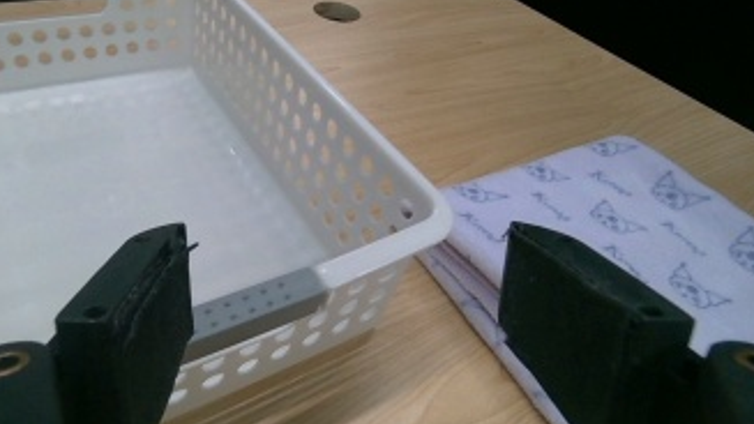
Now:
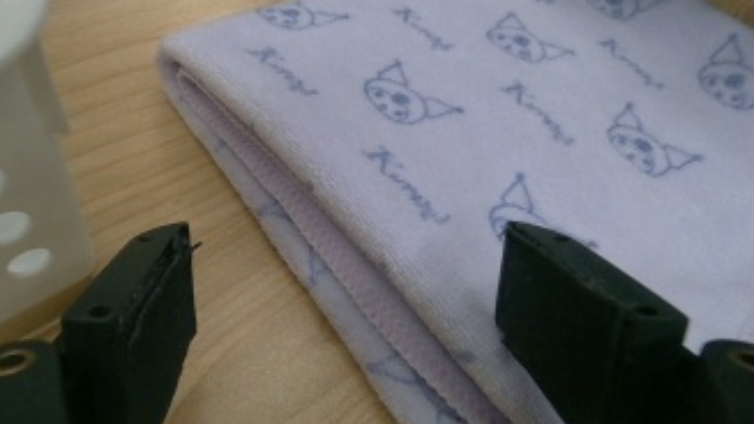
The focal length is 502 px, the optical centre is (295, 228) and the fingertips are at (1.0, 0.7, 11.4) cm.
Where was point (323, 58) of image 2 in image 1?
[499, 221]
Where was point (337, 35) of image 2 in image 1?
[503, 207]
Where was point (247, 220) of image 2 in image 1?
[451, 308]
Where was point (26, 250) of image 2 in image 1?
[344, 319]
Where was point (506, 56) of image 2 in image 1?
[603, 228]
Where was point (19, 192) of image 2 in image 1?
[364, 292]
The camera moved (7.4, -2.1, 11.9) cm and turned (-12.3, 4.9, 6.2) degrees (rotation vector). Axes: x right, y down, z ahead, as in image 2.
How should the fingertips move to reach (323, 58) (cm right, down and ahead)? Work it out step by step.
In image 1: (499, 221)
Lens distortion: small
With the camera's turn undone = (499, 221) rotated by (12.3, -4.9, -6.2) degrees = (448, 93)
Disparity in x = 448 − 323 = 125 px
Pixels from centre = 448 − 295 = 153 px
Depth = (focal length × move right − pixels from centre × move ahead) / disparity = (502 × 7.4 − 153 × 11.9) / 125 = (3714.8 − 1820.7) / 125 = 1894.1 / 125 = 15.2 cm
Right of the camera = (x − centre x) × depth / focal length = (323 − 295) × 15.2 / 502 = 0.8 cm
Down from the camera = (y − centre y) × depth / focal length = (58 − 228) × 15.2 / 502 = -5.1 cm
Offset = (right, down, depth) − fingertips = (0.8, -5.1, 15.2) − (1.0, 0.7, 11.4) = (-0.2, -5.8, 3.8) cm
Between the fingers? no
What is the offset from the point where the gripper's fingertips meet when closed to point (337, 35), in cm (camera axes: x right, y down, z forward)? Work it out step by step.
In image 1: (503, 207)
Lens distortion: small
With the camera's turn undone = (503, 207) rotated by (12.3, -4.9, -6.2) degrees = (452, 78)
Disparity in x = 452 − 337 = 115 px
Pixels from centre = 452 − 295 = 157 px
Depth = (focal length × move right − pixels from centre × move ahead) / disparity = (502 × 7.4 − 157 × 11.9) / 115 = (3714.8 − 1868.3) / 115 = 1846.5 / 115 = 16.1 cm
Right of the camera = (x − centre x) × depth / focal length = (337 − 295) × 16.1 / 502 = 1.3 cm
Down from the camera = (y − centre y) × depth / focal length = (35 − 228) × 16.1 / 502 = -6.2 cm
Offset = (right, down, depth) − fingertips = (1.3, -6.2, 16.1) − (1.0, 0.7, 11.4) = (0.3, -6.9, 4.7) cm
Between the fingers? no
